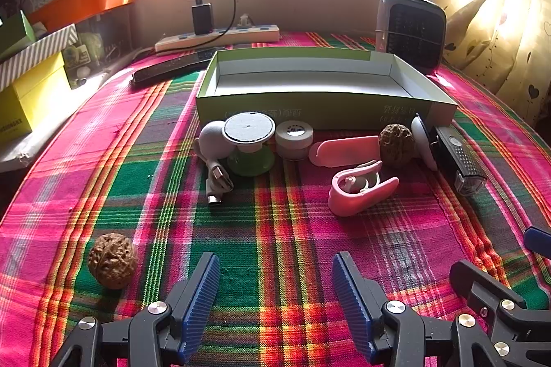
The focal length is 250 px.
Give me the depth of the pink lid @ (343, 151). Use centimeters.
15.9
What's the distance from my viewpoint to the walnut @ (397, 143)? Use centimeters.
16.0
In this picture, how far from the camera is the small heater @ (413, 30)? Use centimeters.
28.7
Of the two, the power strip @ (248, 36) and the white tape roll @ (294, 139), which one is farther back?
power strip
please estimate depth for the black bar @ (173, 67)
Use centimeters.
31.5
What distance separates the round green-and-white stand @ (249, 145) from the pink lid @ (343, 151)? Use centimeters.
6.1
